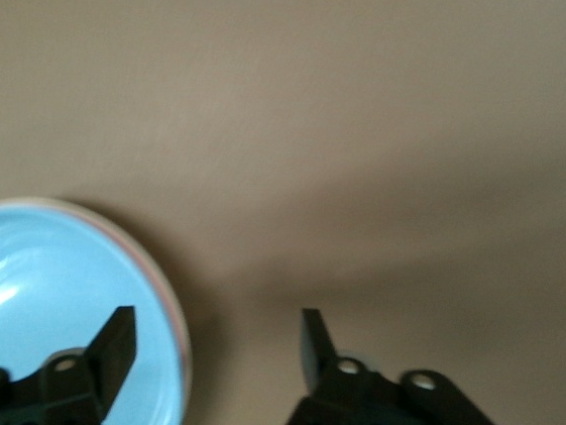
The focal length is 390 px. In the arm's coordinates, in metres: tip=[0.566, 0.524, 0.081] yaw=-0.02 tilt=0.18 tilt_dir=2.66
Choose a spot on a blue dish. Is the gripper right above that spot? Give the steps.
Blue dish: at (23, 281)
Going straight down, the gripper lands at: (251, 273)
Offset right in the image ≈ -0.156 m
Offset up in the image ≈ -0.008 m
Image right, in the arm's axes = (cos(yaw), sin(yaw)) = (cos(-0.02), sin(-0.02)) = (1.000, -0.020)
Image up, in the arm's axes = (-sin(yaw), cos(yaw)) = (0.020, 1.000)
Move = offset right × image right + offset up × image up = -0.156 × (1.000, -0.020) + (-0.008) × (0.020, 1.000) = (-0.156, -0.005) m
Goal = tip + move = (0.566, 0.524) + (-0.156, -0.005) = (0.410, 0.519) m
Distance to move = √((-0.156)² + (-0.005)²) = 0.156 m
Lined up (within 0.02 m)? 0.156 ≥ 0.02, so no
